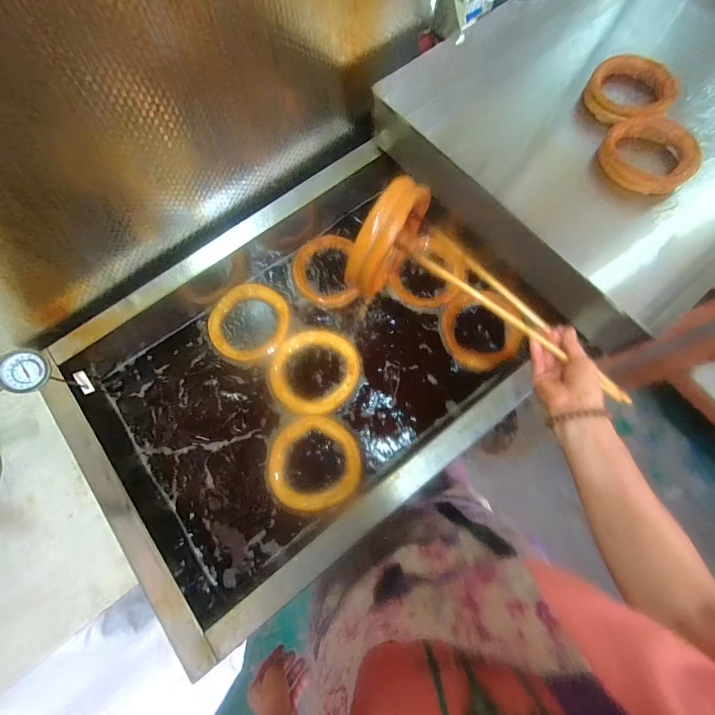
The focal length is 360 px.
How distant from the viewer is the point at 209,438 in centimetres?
65.4

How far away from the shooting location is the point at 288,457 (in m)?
0.628

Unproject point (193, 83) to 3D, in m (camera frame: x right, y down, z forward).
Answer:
(-0.224, -0.375, 0.490)

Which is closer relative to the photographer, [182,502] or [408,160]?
[182,502]

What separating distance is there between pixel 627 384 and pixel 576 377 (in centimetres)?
118.0

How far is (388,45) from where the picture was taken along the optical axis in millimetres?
647

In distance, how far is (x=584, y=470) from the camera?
1.268 feet

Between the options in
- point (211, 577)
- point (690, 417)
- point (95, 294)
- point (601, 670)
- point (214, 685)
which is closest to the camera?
point (601, 670)

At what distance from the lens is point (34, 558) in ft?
1.816

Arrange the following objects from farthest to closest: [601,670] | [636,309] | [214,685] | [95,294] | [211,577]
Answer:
1. [636,309]
2. [214,685]
3. [95,294]
4. [211,577]
5. [601,670]

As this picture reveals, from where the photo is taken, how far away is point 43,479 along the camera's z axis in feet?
1.897

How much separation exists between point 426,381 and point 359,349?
144mm

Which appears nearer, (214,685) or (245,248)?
(245,248)

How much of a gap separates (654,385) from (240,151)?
1.541 m

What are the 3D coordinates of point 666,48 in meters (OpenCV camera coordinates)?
(0.984, -0.984, 1.142)

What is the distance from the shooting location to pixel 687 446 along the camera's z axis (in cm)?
127.9

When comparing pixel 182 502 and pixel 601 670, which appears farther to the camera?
pixel 182 502

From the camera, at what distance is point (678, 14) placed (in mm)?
1058

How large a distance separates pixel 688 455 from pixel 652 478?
0.204 metres

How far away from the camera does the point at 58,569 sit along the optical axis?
1.823 ft

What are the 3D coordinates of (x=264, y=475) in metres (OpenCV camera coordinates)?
(-0.160, 0.204, 0.619)

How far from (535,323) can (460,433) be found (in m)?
0.205

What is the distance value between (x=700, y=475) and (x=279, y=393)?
5.060ft
